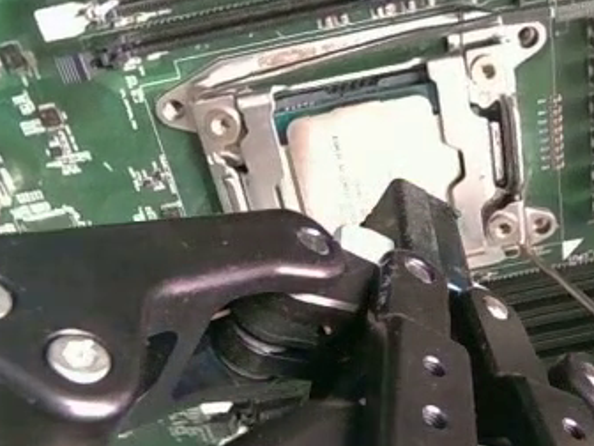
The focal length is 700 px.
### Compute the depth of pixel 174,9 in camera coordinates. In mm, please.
181

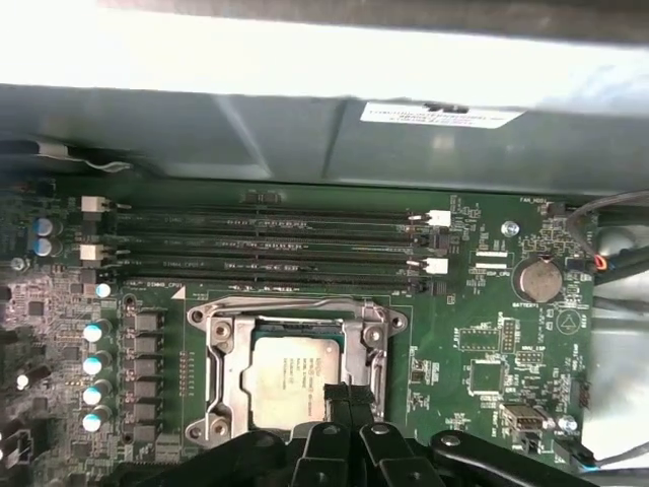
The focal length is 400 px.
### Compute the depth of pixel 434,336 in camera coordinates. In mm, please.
196

